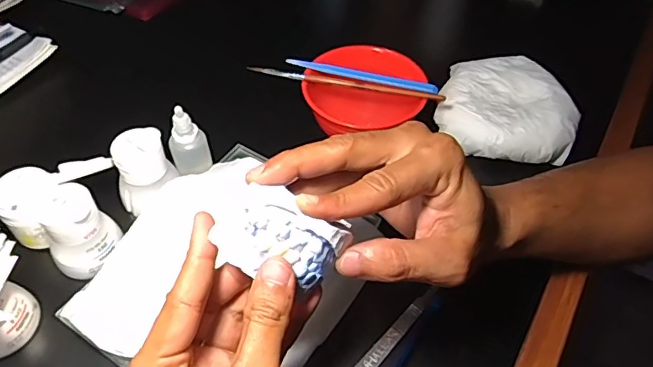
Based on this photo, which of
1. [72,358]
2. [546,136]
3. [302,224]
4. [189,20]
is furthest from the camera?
[189,20]

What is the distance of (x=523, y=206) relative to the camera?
32.5cm

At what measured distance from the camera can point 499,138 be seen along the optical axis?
439mm

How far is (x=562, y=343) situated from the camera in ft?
1.161

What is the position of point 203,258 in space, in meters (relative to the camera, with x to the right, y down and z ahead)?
(-0.061, 0.037, 0.250)

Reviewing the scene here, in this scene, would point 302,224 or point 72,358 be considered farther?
point 72,358

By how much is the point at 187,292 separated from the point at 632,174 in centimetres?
31.4

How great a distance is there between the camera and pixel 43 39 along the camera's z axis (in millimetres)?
537

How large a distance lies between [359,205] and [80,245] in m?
0.227

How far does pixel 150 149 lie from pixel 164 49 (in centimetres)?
28.6

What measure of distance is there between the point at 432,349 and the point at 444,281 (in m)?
0.099

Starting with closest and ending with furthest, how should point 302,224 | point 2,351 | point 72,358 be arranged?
1. point 302,224
2. point 2,351
3. point 72,358

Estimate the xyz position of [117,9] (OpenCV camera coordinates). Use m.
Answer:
(-0.245, -0.204, 0.592)

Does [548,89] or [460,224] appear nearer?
[460,224]

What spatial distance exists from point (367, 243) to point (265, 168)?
66 millimetres

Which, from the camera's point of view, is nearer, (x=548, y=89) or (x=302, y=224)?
(x=302, y=224)

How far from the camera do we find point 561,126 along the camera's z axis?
43.7 cm

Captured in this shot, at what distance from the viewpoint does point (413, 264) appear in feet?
0.852

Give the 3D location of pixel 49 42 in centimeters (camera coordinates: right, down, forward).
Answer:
(-29.3, -14.9, 53.6)

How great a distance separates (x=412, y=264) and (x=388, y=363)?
11.2cm

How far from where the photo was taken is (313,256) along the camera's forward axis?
0.846 feet

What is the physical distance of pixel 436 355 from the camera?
1.117 feet

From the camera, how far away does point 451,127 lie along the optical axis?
458mm
